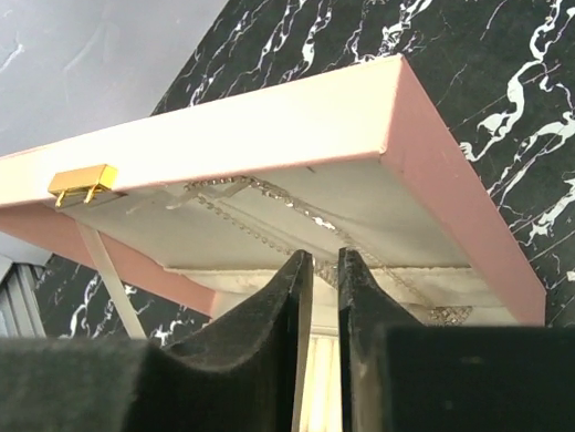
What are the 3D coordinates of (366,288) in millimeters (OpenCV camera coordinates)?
(18, 16, 105)

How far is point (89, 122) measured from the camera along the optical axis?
2.181 feet

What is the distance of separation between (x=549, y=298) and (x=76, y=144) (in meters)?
0.273

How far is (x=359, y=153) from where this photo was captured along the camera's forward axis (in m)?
0.104

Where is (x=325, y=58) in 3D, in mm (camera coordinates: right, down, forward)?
(38, -154, 465)

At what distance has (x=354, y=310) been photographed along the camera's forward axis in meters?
0.092

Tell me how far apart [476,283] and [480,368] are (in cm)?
16.8

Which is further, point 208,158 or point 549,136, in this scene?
point 549,136

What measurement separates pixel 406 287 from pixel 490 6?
0.273 meters

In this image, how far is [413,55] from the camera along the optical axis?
399 millimetres

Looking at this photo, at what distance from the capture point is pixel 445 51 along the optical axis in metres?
0.380

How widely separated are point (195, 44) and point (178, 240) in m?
0.452

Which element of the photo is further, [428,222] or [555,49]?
[555,49]

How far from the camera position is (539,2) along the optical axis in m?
0.338

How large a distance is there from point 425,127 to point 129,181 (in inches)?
3.66

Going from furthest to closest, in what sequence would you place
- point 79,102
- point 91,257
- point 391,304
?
point 79,102, point 91,257, point 391,304

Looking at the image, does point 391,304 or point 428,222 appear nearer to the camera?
point 391,304

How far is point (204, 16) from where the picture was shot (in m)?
0.650

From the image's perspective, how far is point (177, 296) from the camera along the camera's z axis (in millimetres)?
331

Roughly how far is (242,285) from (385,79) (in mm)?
226

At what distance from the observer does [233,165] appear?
0.128m

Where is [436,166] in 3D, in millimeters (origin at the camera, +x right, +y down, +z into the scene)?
(39, -13, 123)

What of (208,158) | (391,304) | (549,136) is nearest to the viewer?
(391,304)
